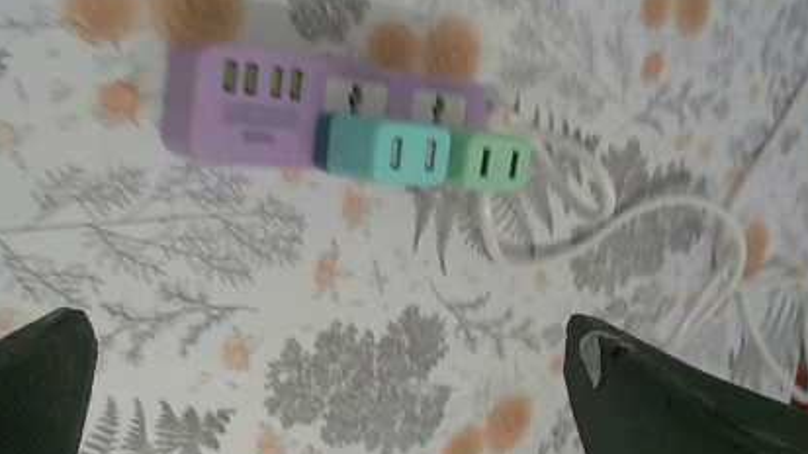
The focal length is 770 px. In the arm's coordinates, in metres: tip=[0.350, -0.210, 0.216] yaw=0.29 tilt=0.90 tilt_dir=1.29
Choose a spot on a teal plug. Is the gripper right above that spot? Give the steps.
Teal plug: pixel (388, 151)
Spot straight below the gripper: (54, 217)
Gap right in the image ≈ 0.110 m
Gap up in the image ≈ 0.027 m
Image right, in the arm's axes = (cos(yaw), sin(yaw)) = (cos(0.29), sin(0.29)) = (0.958, 0.286)
Image up, in the arm's axes = (-sin(yaw), cos(yaw)) = (-0.286, 0.958)
Move = gap right × image right + gap up × image up = 0.110 × (0.958, 0.286) + 0.027 × (-0.286, 0.958) = (0.098, 0.057) m
Target = tip + move = (0.350, -0.210) + (0.098, 0.057) = (0.448, -0.153) m
Distance to move = √(0.098² + 0.057²) = 0.113 m
Lined up (within 0.02 m)? 0.113 ≥ 0.02, so no
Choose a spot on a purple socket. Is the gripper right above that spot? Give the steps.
Purple socket: pixel (259, 90)
Spot straight below the gripper: (54, 217)
Gap right in the image ≈ 0.077 m
Gap up in the image ≈ 0.051 m
Image right, in the arm's axes = (cos(yaw), sin(yaw)) = (cos(0.29), sin(0.29)) = (0.958, 0.286)
Image up, in the arm's axes = (-sin(yaw), cos(yaw)) = (-0.286, 0.958)
Move = gap right × image right + gap up × image up = 0.077 × (0.958, 0.286) + 0.051 × (-0.286, 0.958) = (0.059, 0.071) m
Target = tip + move = (0.350, -0.210) + (0.059, 0.071) = (0.409, -0.139) m
Distance to move = √(0.059² + 0.071²) = 0.092 m
Lined up (within 0.02 m)? 0.092 ≥ 0.02, so no
